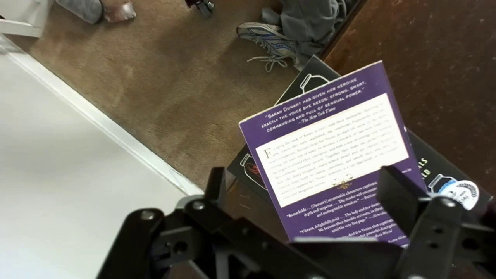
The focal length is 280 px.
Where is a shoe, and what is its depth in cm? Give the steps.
Pixel: (262, 33)
Opposite edges: (261, 22), (273, 67)
Apparent size = sqrt((273 - 261)**2 + (67 - 22)**2) = 47 px
True size ~ 17.3 cm
Depth = focal length * true size / apparent size = 280 * 17.3 / 47 = 103.1 cm
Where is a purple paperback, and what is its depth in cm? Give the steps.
Pixel: (322, 138)
Opposite edges: (273, 203), (410, 145)
Apparent size = sqrt((410 - 273)**2 + (203 - 145)**2) = 149 px
True size ~ 14.7 cm
Depth = focal length * true size / apparent size = 280 * 14.7 / 149 = 27.6 cm
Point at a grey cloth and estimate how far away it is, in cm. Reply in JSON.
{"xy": [310, 18], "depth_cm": 88.3}
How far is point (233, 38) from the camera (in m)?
1.082
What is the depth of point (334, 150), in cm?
28.5
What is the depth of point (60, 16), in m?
1.174
